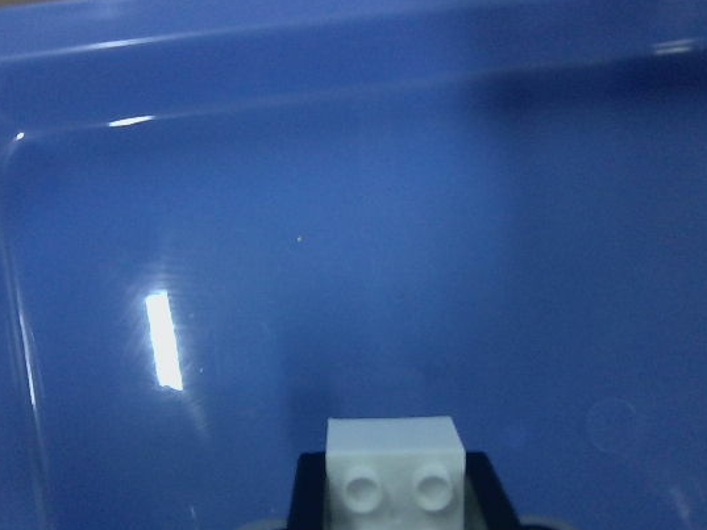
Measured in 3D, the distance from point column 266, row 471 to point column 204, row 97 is 113mm.
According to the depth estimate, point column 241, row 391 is 185mm from the camera.
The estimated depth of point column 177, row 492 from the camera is 186mm.
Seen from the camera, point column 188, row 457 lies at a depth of 185mm.
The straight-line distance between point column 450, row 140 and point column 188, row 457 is 125mm.
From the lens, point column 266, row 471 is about 186mm away.
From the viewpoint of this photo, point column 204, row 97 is 173mm away.
